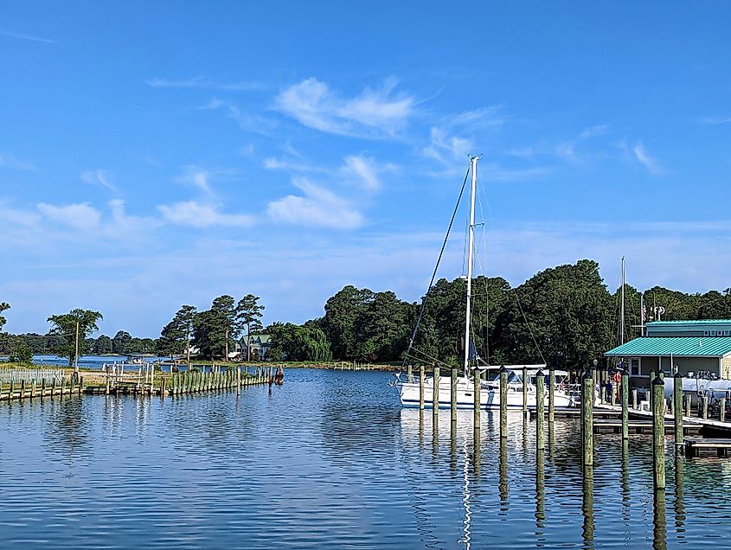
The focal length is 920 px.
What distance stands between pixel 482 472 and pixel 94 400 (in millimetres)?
38848

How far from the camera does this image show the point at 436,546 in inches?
804

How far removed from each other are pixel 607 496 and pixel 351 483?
7548 mm

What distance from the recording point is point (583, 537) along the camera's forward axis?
21.1m

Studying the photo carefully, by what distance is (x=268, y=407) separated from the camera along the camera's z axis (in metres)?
63.6

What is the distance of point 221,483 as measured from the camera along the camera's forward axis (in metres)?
27.7

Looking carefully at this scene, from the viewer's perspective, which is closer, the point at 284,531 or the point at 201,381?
the point at 284,531

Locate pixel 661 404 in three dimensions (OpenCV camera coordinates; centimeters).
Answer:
(881, 385, 2739)

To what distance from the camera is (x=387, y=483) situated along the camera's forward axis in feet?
92.8

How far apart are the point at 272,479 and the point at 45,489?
674 cm

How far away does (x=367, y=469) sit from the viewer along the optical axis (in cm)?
3155

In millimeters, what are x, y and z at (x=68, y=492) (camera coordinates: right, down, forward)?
(-8273, 6066, 25656)

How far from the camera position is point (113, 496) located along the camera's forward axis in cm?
2511

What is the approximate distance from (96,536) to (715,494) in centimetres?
1714

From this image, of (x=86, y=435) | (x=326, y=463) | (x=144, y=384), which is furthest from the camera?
(x=144, y=384)

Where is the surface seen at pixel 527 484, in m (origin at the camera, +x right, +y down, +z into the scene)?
(4.95, 6.42, 28.16)

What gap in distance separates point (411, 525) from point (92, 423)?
92.0 ft

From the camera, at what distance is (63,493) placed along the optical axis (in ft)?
83.8

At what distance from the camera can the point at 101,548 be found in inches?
761

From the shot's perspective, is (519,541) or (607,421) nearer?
(519,541)

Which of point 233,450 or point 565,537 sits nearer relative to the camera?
point 565,537

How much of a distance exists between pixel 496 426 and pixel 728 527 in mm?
24270

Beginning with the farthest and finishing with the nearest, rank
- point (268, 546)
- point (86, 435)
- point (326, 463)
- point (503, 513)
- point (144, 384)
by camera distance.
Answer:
point (144, 384)
point (86, 435)
point (326, 463)
point (503, 513)
point (268, 546)
